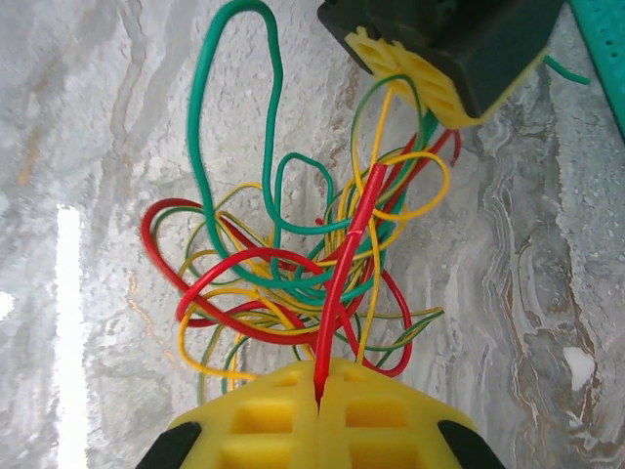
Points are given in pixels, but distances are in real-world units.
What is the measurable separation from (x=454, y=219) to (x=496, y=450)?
115 millimetres

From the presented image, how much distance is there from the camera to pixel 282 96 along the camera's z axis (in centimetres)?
20.4

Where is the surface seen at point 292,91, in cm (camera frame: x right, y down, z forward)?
(-1.2, -7.8, 20.6)

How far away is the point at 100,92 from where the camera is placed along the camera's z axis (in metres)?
0.186

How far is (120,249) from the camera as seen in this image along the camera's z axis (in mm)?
170

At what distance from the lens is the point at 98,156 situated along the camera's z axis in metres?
0.178

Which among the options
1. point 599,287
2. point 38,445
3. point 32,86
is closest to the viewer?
point 38,445

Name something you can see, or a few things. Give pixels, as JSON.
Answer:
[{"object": "cables", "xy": [293, 265]}]

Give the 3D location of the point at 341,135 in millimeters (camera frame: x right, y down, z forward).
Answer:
(15, -54, 205)

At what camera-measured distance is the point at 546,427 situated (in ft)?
0.616

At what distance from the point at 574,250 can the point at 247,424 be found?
0.218m

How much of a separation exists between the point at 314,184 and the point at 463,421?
0.146 m

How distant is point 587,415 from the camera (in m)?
0.194

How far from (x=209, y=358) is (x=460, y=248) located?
13.7 centimetres

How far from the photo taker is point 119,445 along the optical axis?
153mm

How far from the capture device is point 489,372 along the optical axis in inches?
7.45

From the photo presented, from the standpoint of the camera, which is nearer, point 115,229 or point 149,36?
point 115,229

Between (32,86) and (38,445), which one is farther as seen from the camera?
(32,86)
